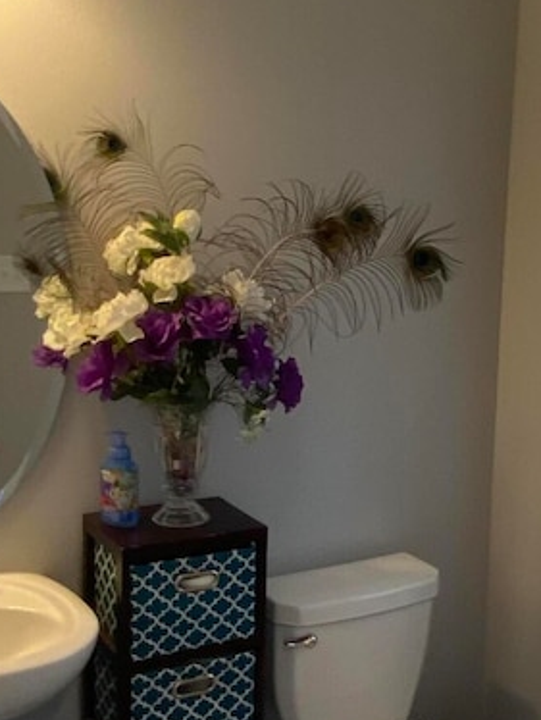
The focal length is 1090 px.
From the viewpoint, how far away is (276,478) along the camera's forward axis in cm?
246

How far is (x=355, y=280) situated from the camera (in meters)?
2.48

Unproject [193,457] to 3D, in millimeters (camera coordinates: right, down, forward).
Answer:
(-149, 193, 2175)

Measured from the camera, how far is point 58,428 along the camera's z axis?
2.22 metres

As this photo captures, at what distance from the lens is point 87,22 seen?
2137mm

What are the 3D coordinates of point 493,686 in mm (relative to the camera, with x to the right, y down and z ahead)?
(584, 854, 2790)

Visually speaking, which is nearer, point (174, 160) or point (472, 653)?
point (174, 160)

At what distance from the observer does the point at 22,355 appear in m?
2.17

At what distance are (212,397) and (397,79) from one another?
871 mm

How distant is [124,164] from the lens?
2209 mm

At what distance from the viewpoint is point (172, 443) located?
2154mm

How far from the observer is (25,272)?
2.16 m

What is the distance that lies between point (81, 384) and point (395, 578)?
85 centimetres

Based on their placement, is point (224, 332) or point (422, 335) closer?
point (224, 332)

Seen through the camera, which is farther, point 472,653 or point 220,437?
point 472,653

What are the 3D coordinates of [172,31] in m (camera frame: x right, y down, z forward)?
(-0.19, -0.65, 2.22)

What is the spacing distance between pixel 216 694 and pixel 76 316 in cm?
79

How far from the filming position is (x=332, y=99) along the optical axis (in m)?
2.40

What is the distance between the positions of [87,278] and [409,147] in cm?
81

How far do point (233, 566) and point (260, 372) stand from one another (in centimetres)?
39

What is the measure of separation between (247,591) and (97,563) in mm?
303
